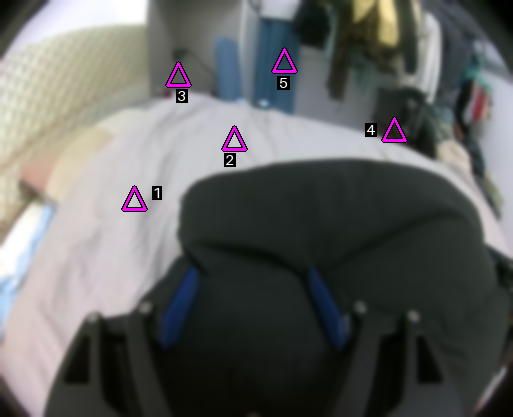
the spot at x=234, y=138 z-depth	0.52 m.
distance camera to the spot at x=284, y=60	1.50 m.
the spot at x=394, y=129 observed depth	1.43 m.
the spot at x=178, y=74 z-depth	1.08 m.
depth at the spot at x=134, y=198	0.29 m.
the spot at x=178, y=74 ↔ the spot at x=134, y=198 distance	1.30 m.
